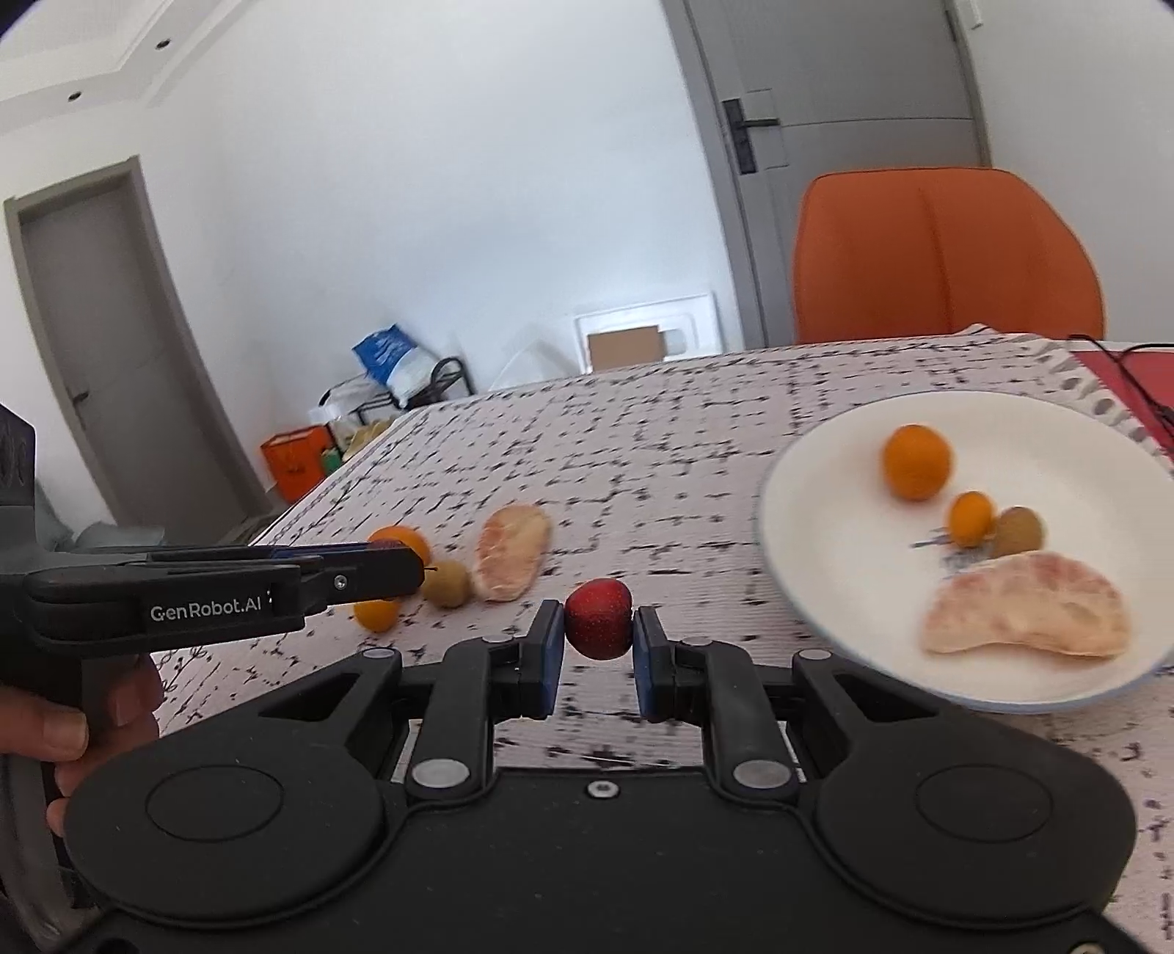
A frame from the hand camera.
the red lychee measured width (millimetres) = 16
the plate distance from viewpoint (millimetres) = 205
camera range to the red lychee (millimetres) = 124
